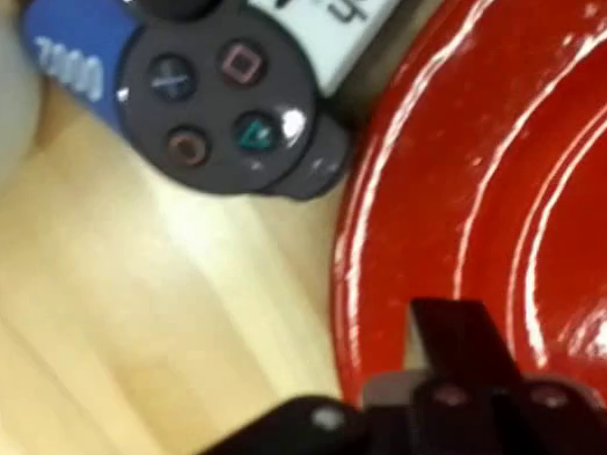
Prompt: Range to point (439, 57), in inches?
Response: Approximately 7.8 inches.

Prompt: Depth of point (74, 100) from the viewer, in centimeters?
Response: Approximately 25.6 centimeters.

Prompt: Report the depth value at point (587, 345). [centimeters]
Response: Approximately 23.9 centimeters.

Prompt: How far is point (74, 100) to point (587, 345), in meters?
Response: Approximately 0.166 meters.

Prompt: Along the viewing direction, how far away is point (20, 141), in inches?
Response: Approximately 9.7 inches.

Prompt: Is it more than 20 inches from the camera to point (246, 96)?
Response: No.

